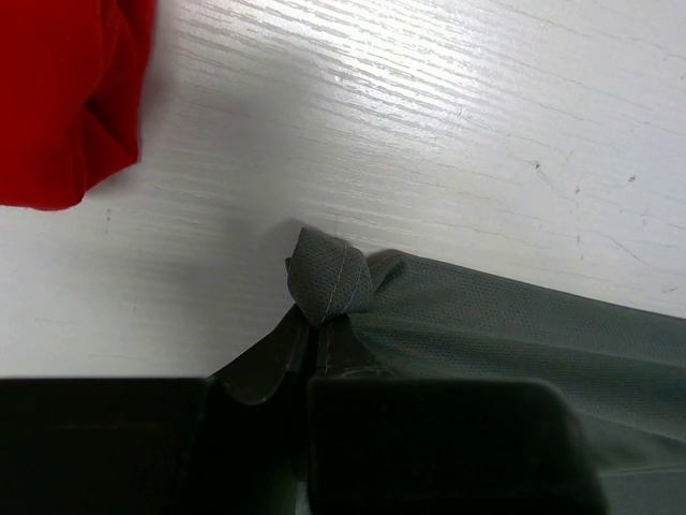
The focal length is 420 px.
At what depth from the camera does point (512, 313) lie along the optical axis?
15.8 centimetres

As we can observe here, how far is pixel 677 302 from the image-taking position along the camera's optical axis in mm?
171

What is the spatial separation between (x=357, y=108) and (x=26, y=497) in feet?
0.396

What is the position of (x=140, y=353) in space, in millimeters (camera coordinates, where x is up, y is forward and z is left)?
(-33, 152, 70)

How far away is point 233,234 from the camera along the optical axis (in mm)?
139

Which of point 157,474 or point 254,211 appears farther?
point 254,211

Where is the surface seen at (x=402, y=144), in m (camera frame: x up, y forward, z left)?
(0.037, 0.134, -0.021)

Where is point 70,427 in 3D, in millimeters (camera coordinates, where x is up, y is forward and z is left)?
(-13, 32, 20)

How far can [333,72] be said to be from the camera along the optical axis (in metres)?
0.123

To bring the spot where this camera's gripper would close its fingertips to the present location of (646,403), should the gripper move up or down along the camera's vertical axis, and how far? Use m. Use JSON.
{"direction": "down", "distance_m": 0.046}

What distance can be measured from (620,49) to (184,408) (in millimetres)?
160

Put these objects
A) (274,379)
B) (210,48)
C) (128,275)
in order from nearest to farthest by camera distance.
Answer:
(274,379)
(210,48)
(128,275)

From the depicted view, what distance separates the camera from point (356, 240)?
0.145 m

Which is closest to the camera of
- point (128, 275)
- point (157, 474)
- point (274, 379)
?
point (157, 474)

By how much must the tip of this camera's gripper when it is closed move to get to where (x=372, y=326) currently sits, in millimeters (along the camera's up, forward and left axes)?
(-7, 3, -19)

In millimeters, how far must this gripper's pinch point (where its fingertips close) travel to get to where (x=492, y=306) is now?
64

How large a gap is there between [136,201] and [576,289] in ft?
0.531

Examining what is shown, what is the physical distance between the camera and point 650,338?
0.171 metres

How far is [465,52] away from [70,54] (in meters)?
0.103

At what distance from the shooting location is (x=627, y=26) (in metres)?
0.127

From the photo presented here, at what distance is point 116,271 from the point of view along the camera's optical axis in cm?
13.9

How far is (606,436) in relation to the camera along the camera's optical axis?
0.616ft

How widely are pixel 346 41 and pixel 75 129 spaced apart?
7.6 cm

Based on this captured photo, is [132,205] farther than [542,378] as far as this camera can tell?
No

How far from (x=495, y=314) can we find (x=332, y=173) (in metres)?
0.081

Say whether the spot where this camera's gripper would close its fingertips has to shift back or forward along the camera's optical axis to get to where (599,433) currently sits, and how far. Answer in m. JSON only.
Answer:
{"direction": "forward", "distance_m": 0.037}

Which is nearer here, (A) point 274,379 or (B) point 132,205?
(A) point 274,379
